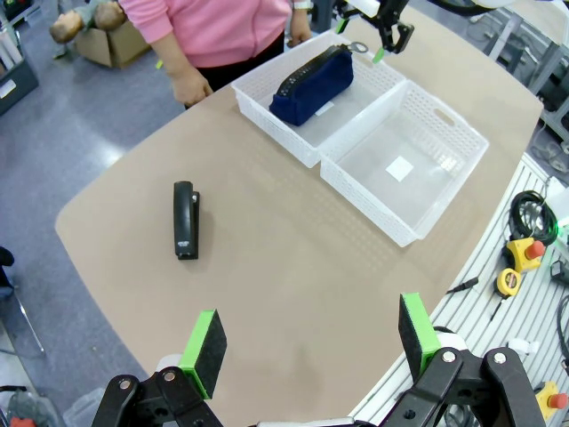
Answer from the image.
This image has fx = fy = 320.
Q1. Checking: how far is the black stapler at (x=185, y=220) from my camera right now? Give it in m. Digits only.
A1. 0.471

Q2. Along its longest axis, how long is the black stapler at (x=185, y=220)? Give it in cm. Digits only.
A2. 11.9

